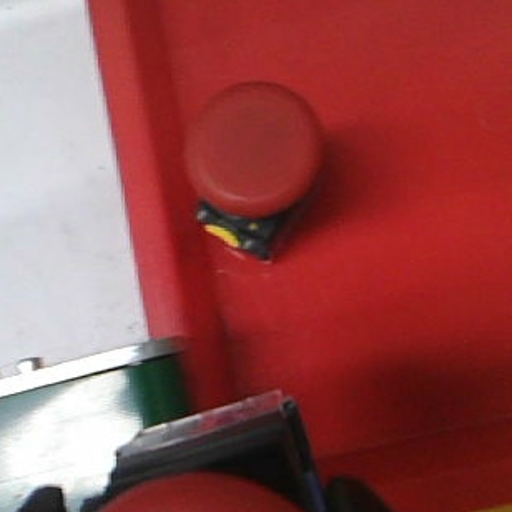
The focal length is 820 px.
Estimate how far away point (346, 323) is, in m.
0.293
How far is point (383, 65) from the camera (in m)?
0.303
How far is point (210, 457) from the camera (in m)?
0.118
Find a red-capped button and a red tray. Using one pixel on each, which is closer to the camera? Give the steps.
Red-capped button: at (255, 142), depth ≈ 22.7 cm
Red tray: at (491, 313), depth ≈ 28.8 cm
Comparison: 22.7 < 28.8
Closer to the camera: red-capped button
